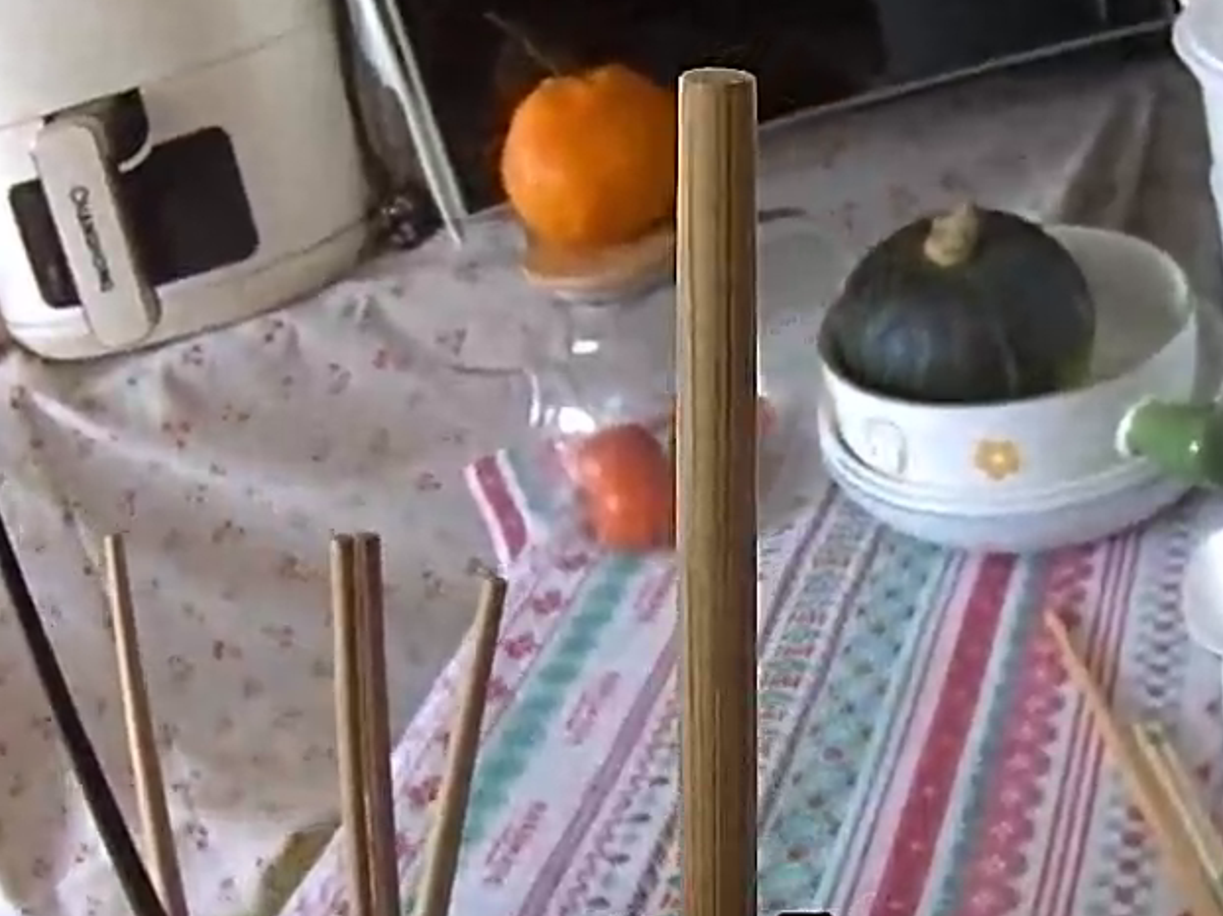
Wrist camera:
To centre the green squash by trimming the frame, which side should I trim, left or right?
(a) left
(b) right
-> (a)
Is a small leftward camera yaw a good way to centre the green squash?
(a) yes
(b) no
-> (b)
